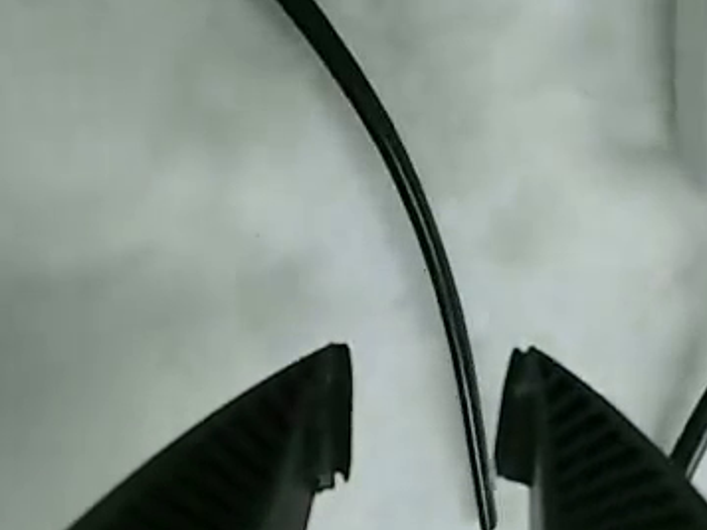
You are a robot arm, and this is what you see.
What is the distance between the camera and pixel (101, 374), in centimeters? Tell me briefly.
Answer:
Along the camera's viewing axis, pixel (101, 374) is 16.8cm out.
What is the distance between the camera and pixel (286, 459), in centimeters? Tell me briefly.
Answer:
Along the camera's viewing axis, pixel (286, 459) is 10.9cm out.
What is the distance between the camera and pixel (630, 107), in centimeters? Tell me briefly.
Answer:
Along the camera's viewing axis, pixel (630, 107) is 15.4cm out.
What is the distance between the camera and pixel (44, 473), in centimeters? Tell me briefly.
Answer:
Along the camera's viewing axis, pixel (44, 473) is 17.3cm out.
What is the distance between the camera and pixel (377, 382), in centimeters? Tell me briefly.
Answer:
Along the camera's viewing axis, pixel (377, 382) is 16.8cm out.
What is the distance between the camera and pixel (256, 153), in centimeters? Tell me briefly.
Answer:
Along the camera's viewing axis, pixel (256, 153) is 15.7cm out.
